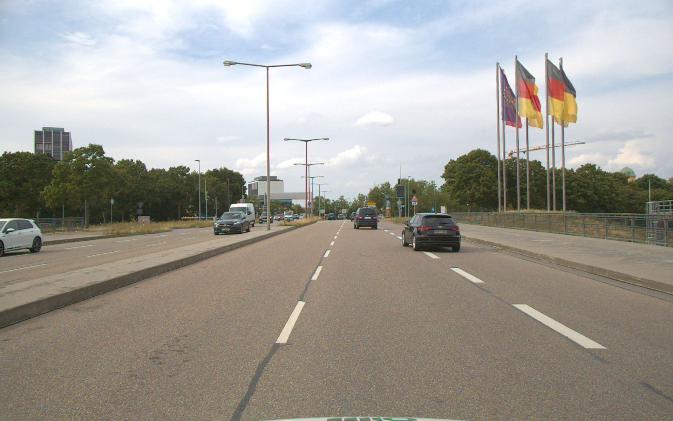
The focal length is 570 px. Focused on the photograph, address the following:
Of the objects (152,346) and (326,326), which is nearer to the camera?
(152,346)

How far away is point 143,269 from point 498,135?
6735cm

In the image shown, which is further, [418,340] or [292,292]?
[292,292]

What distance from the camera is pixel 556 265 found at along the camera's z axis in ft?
52.4

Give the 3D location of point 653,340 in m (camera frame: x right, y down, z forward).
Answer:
(3.67, 1.50, 6.66)

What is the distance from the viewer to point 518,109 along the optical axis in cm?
7105

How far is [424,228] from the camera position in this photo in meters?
20.6

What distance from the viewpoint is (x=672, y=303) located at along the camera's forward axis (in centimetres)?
945

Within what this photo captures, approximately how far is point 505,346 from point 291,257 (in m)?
12.2

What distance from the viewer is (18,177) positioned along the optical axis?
247 feet

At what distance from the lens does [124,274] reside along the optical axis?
36.0ft

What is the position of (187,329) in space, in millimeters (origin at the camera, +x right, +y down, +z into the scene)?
(-1915, 1439, 7005)

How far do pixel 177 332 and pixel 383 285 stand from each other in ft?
17.4

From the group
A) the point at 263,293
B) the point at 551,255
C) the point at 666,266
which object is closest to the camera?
the point at 263,293

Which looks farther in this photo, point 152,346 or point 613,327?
point 613,327

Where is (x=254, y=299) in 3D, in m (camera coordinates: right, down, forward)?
(-1.45, 1.46, 9.38)

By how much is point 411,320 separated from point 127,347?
12.0 ft

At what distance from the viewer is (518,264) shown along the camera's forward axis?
1625 centimetres

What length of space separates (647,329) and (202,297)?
21.9 feet

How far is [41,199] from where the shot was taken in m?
77.3

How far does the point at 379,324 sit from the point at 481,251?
14971 mm

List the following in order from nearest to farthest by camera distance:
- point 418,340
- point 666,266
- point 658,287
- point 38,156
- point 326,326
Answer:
1. point 418,340
2. point 326,326
3. point 658,287
4. point 666,266
5. point 38,156

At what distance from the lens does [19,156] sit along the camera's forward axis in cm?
7755
